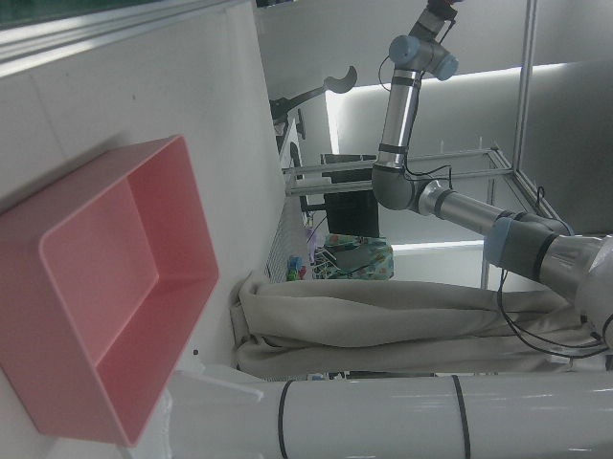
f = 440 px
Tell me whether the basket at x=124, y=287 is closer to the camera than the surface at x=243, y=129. yes
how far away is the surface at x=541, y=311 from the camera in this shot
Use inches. Depth: 40.6in.
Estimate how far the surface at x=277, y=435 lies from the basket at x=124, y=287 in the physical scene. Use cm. Straight line: 30.6cm.
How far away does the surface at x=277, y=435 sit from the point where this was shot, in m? Looks like 0.642m.
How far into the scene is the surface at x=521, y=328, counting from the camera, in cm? Estimated at 99.8cm.
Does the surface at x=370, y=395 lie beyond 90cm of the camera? no
